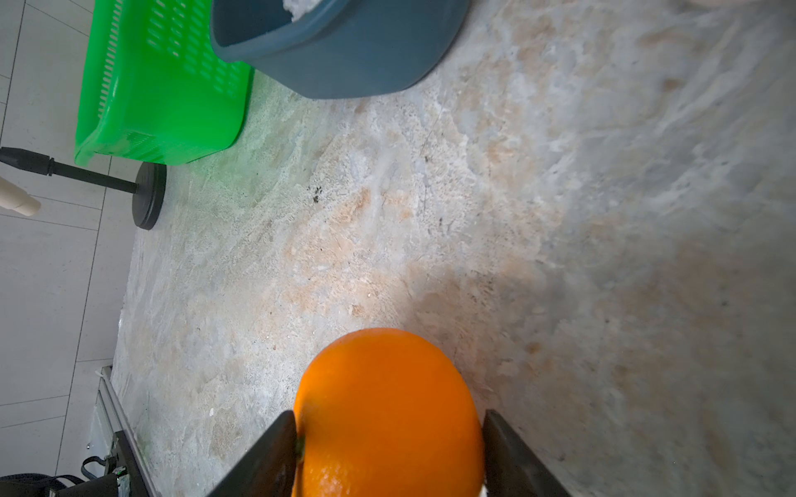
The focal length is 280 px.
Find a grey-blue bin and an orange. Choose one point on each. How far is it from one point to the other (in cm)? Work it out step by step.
Grey-blue bin: at (357, 47), depth ≈ 12.3 cm
Orange: at (388, 425), depth ≈ 7.6 cm
Gap across the image ≈ 13.0 cm
Depth gap = 12.3 - 7.6 = 4.7 cm
Straight-line distance = sqrt(gap across the image^2 + depth gap^2) = sqrt(13.0^2 + 4.7^2) = 13.8 cm
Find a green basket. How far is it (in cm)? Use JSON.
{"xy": [161, 94], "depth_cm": 22.6}
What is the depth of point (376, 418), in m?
0.077
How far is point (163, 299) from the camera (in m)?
0.395
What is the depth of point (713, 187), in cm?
8.4
